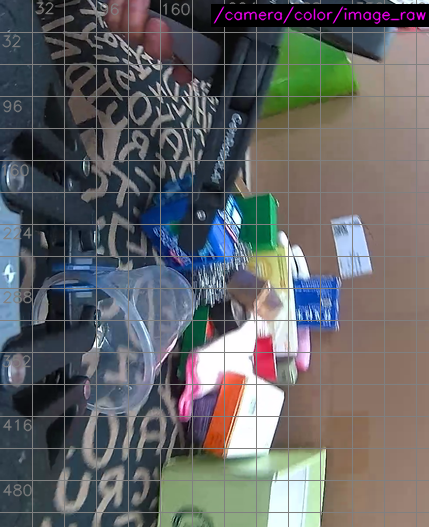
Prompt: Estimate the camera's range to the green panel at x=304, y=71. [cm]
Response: 45.8 cm

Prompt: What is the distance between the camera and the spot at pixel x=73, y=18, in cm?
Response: 18.7 cm

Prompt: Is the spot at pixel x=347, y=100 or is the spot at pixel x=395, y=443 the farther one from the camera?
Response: The spot at pixel x=347, y=100

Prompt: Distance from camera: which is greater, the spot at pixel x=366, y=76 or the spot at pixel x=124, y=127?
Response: The spot at pixel x=366, y=76

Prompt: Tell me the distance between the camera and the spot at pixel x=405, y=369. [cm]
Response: 30.3 cm

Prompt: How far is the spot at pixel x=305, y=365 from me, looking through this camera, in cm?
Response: 35.3 cm

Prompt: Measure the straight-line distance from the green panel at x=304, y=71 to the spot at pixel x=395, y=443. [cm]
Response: 54.2 cm

